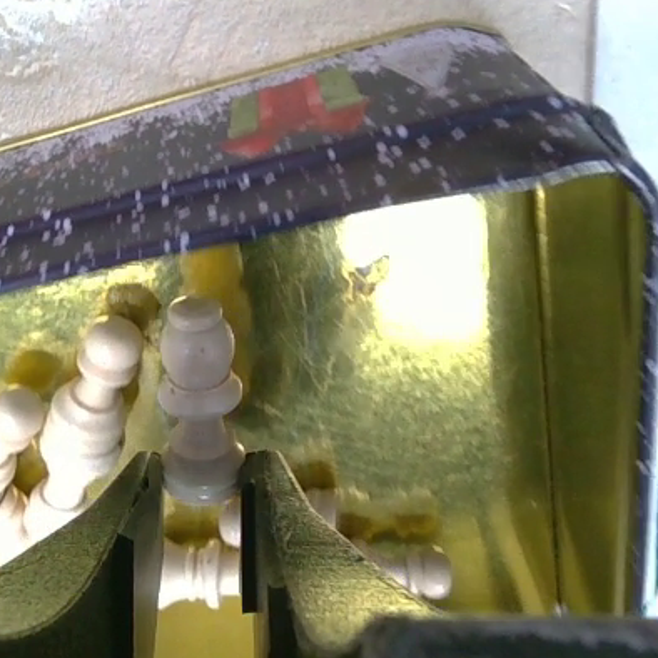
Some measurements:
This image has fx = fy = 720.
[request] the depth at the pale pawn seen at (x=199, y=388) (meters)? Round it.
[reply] Looks like 0.13 m.
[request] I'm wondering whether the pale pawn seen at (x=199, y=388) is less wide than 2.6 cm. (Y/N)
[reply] Y
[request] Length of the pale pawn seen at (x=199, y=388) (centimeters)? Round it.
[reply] About 4 cm.
